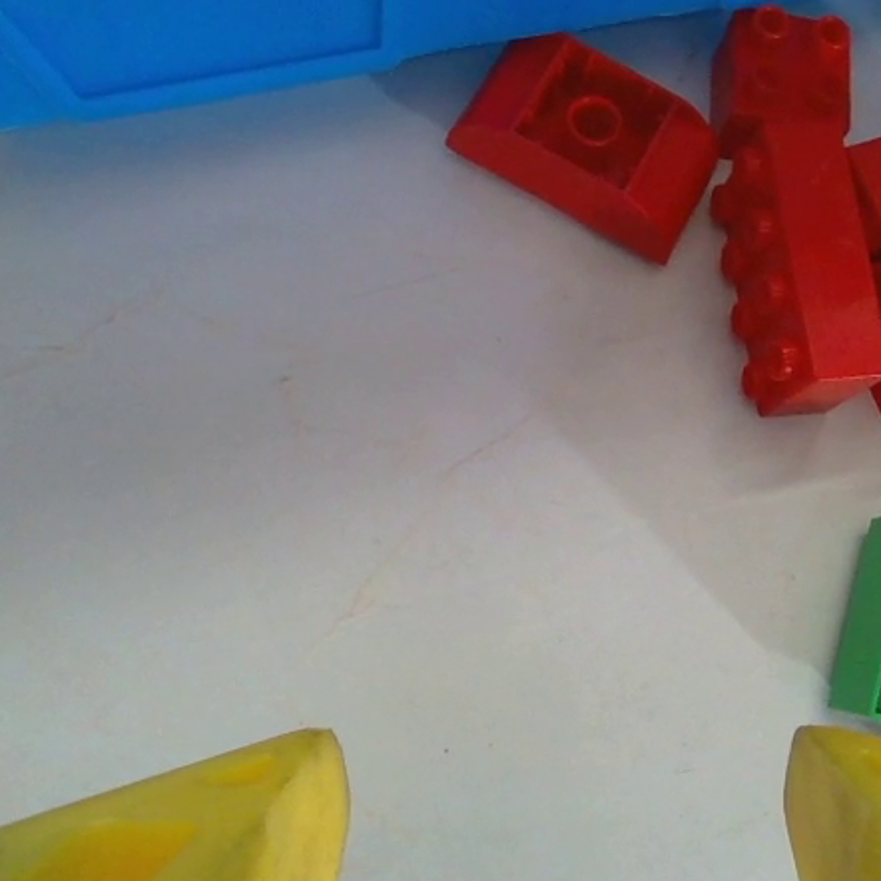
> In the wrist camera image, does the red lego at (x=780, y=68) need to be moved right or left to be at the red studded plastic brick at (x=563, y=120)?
left
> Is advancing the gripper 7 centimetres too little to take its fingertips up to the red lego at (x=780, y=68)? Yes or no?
Yes.
